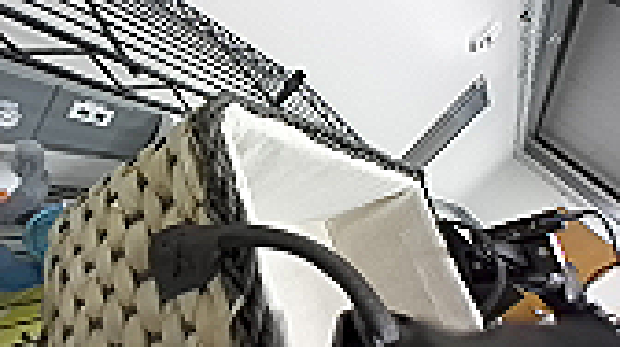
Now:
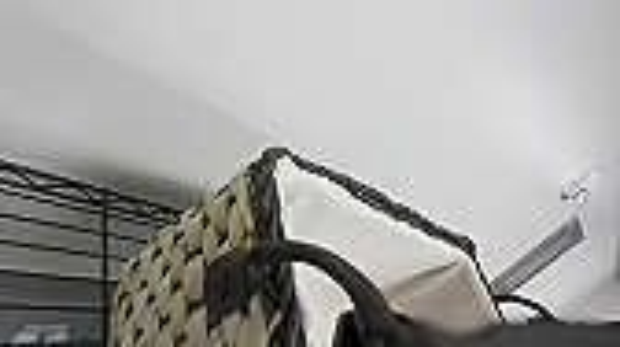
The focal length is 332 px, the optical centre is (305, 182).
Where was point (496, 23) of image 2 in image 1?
out of view
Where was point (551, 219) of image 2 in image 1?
[462, 76]
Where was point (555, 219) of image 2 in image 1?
[465, 76]
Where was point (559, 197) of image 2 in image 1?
[467, 49]
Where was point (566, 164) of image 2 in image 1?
[474, 5]
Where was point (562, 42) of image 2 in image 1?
out of view
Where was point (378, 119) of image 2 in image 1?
out of view
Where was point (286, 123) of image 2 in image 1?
out of view
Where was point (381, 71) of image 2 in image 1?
out of view
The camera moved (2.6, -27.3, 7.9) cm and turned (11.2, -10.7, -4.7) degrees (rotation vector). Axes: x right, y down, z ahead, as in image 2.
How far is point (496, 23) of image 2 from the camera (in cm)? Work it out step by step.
Same point in image 1: out of view, so can't triangulate
Depth ≈ 54.1 cm
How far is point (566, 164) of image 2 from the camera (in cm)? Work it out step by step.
Same point in image 1: (474, 5)
Lens distortion: small
With the camera's turn undone = (474, 5) rotated by (-11.2, 10.7, 4.7) degrees = (555, 83)
Shift in y = 83 - 164 = -81 px
Pixels from centre = 83 - 182 = -99 px
Depth = (focal length · move down - pixels from centre · move ahead) / shift = (332 · (-27.3) - (-99) · 7.9) / (-81) = (-9063.6 - (-782.1)) / (-81) = -8281.5 / (-81) = 102.2 cm
